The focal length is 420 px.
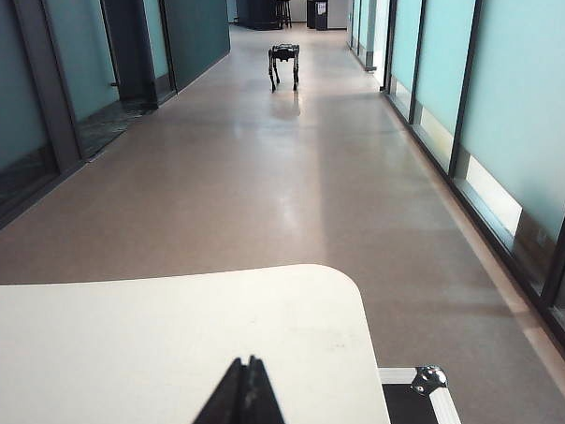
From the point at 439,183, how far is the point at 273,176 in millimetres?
1013

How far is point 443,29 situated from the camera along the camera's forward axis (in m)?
2.679

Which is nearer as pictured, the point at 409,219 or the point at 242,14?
the point at 409,219

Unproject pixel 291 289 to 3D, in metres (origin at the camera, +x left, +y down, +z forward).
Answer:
(-0.008, 0.072, 0.396)

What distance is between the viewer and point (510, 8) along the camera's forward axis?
70.87 inches

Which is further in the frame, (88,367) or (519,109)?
(519,109)

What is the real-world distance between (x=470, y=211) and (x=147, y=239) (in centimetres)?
161.9

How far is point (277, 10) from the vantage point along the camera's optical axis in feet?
26.243

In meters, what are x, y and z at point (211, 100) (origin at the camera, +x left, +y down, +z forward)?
(0.764, -1.206, 4.628)

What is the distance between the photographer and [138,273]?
1787 mm

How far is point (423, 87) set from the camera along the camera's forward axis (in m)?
3.157

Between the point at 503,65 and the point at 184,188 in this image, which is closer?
the point at 503,65

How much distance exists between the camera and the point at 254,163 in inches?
115.63

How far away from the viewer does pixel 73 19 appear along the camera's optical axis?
2.958 metres

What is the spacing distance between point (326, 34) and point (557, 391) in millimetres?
7702

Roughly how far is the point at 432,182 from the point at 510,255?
905 mm

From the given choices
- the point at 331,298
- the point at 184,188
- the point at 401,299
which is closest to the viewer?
the point at 331,298

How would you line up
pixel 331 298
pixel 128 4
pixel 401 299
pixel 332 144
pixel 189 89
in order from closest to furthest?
pixel 331 298, pixel 401 299, pixel 332 144, pixel 128 4, pixel 189 89

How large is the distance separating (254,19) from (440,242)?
7.290m

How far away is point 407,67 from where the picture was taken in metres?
3.627

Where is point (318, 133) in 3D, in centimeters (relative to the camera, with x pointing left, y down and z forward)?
(-29.7, -64.7, 349.4)

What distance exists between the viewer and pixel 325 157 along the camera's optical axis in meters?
3.002

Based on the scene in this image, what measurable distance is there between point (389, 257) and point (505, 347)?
0.595 m
